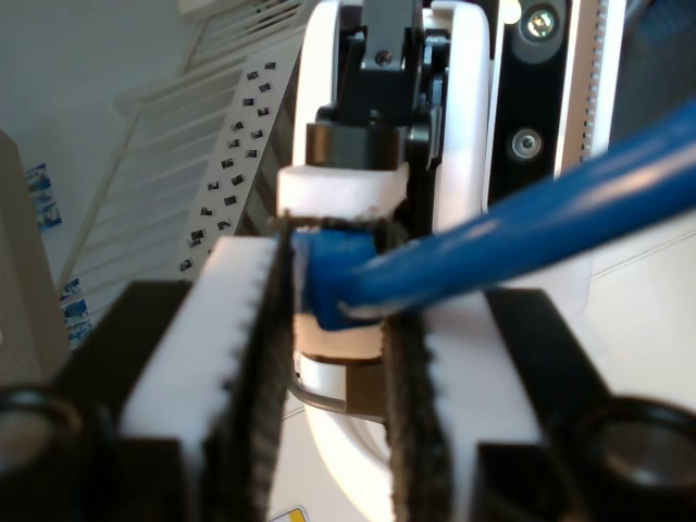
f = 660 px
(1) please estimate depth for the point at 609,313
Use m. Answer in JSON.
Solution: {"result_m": 1.515}
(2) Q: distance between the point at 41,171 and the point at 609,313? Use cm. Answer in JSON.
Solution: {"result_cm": 286.9}
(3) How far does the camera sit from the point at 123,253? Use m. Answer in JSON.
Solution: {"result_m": 3.408}
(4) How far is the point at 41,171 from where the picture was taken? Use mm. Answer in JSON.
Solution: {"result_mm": 3335}
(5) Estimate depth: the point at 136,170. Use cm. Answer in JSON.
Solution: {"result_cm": 348.7}
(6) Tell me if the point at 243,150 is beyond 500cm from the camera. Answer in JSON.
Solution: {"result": false}
